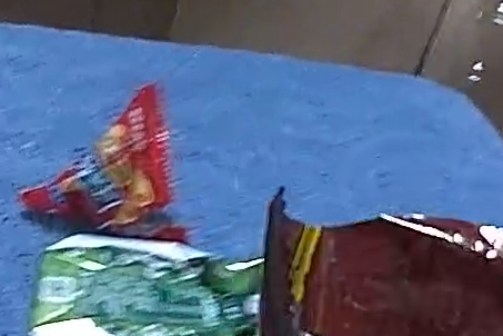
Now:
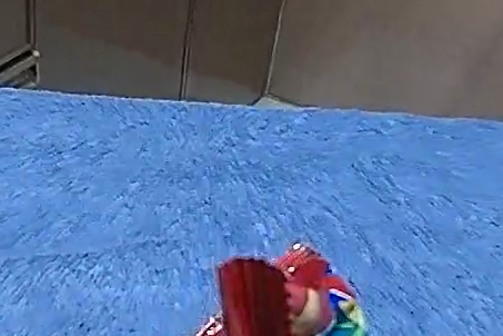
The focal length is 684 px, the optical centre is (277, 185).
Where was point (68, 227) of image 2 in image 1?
[6, 115]
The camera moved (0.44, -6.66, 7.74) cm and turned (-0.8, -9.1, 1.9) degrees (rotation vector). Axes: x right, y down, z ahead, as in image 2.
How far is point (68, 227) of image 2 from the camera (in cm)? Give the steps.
Match in image 1: (6, 115)
Lens distortion: too large to triangulate
Estimated depth ≈ 35.1 cm
